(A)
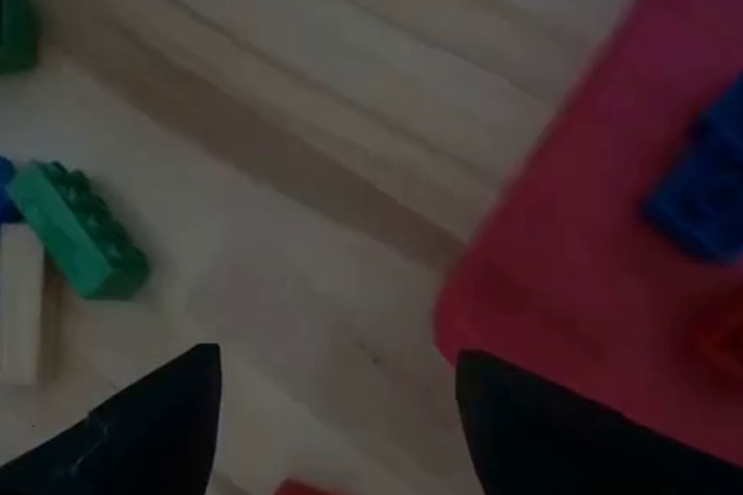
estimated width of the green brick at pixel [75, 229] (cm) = 3
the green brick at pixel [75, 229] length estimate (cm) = 7
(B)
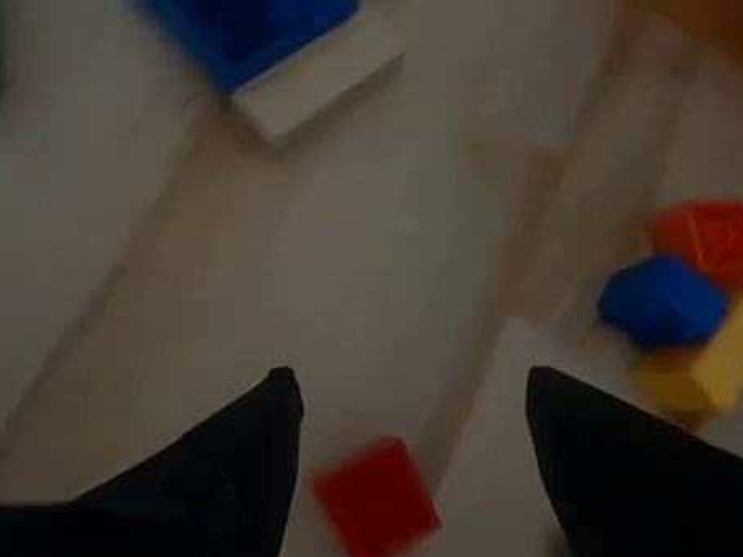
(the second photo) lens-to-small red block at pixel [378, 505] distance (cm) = 17
